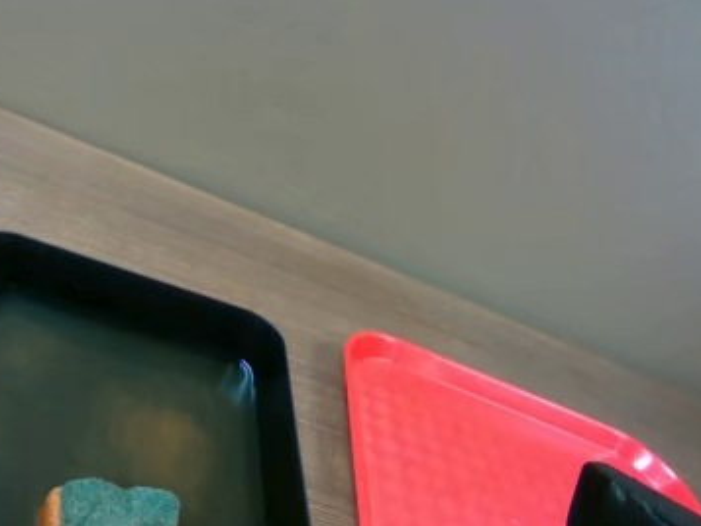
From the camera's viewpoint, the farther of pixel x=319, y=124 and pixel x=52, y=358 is pixel x=319, y=124.
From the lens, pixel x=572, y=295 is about 70.8 cm away.
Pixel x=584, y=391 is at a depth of 63.4 cm.
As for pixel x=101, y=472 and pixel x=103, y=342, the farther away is pixel x=103, y=342.
